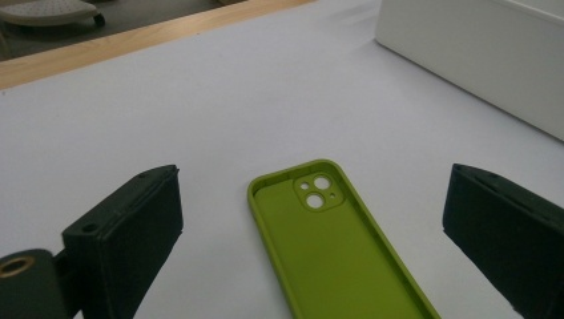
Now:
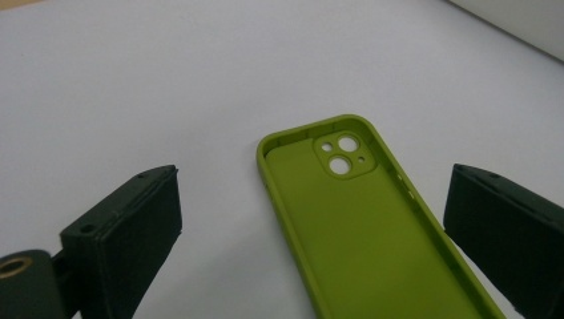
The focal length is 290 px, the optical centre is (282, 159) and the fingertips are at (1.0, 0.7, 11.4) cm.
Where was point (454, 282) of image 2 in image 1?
[404, 294]
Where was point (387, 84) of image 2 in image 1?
[355, 133]
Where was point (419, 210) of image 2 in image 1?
[378, 236]
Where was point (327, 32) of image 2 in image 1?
[306, 90]
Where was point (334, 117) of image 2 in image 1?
[310, 161]
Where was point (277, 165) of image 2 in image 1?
[263, 201]
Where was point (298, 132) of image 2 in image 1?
[281, 174]
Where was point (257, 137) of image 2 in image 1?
[248, 179]
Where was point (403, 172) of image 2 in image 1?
[365, 205]
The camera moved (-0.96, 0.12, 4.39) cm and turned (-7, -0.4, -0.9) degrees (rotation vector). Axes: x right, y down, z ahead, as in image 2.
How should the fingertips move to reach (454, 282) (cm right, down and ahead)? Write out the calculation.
Match in image 1: (404, 294)
Lens distortion: small
Without the rotation = (404, 294) rotated by (7, 0.4, 0.9) degrees = (399, 255)
Shift in x = 399 - 454 = -55 px
Pixels from centre = 399 - 282 = 117 px
Depth = (focal length · move right - pixels from centre · move ahead) / shift = (290 · (-0.96) - 117 · 4.39) / (-55) = (-278.4 - 513.63) / (-55) = -792.03 / (-55) = 14.4 cm
Right of the camera = (x - centre x) · depth / focal length = (454 - 282) · 14.4 / 290 = 8.5 cm
Down from the camera = (y - centre y) · depth / focal length = (282 - 159) · 14.4 / 290 = 6.1 cm
Offset = (right, down, depth) - fingertips = (8.5, 6.1, 14.4) - (1.0, 0.7, 11.4) = (7.5, 5.4, 3.0) cm
Between the fingers? no
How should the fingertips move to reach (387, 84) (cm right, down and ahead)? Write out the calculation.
Match in image 1: (355, 133)
Lens distortion: small
Without the rotation = (355, 133) rotated by (7, 0.4, 0.9) degrees = (359, 98)
Shift in x = 359 - 387 = -28 px
Pixels from centre = 359 - 282 = 77 px
Depth = (focal length · move right - pixels from centre · move ahead) / shift = (290 · (-0.96) - 77 · 4.39) / (-28) = (-278.4 - 338.03) / (-28) = -616.43 / (-28) = 22.0 cm
Right of the camera = (x - centre x) · depth / focal length = (387 - 282) · 22.0 / 290 = 8.0 cm
Down from the camera = (y - centre y) · depth / focal length = (84 - 159) · 22.0 / 290 = -5.7 cm
Offset = (right, down, depth) - fingertips = (8.0, -5.7, 22.0) - (1.0, 0.7, 11.4) = (7.0, -6.4, 10.6) cm
Between the fingers? no
